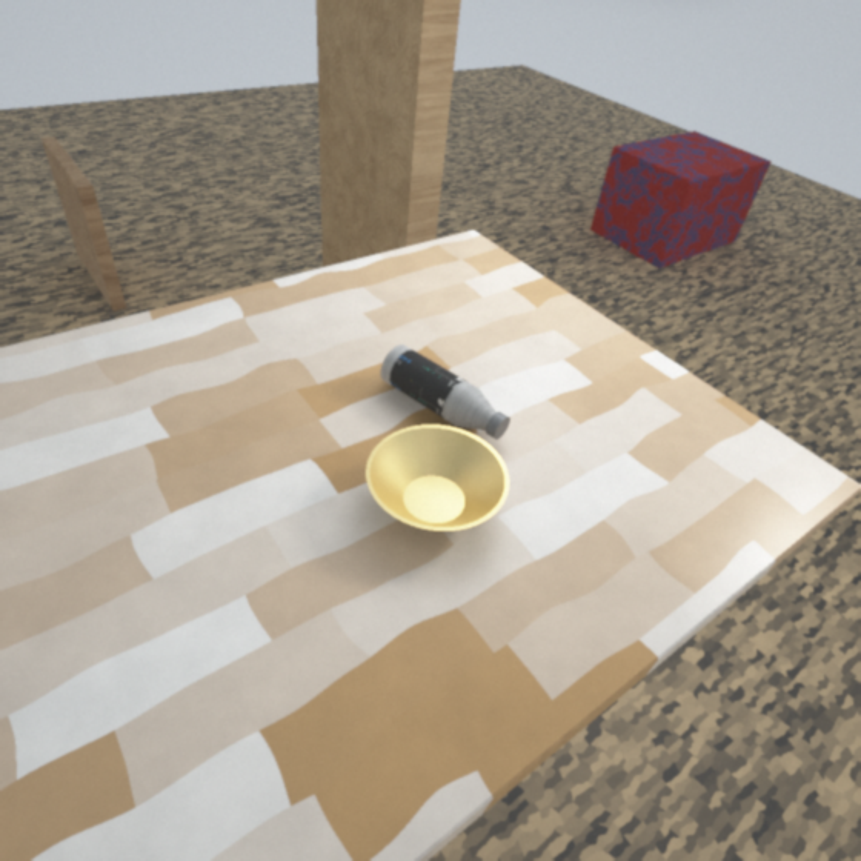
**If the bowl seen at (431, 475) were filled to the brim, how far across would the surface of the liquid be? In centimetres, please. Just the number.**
13.7

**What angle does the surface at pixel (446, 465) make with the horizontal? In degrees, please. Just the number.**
45

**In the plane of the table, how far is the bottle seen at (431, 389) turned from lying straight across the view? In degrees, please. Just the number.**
40

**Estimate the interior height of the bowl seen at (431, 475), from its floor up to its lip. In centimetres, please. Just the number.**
3.9

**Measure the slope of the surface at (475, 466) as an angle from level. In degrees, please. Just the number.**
46

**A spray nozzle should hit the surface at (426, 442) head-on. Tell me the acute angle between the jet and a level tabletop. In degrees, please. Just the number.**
42

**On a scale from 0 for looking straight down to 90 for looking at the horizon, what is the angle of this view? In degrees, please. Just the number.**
47

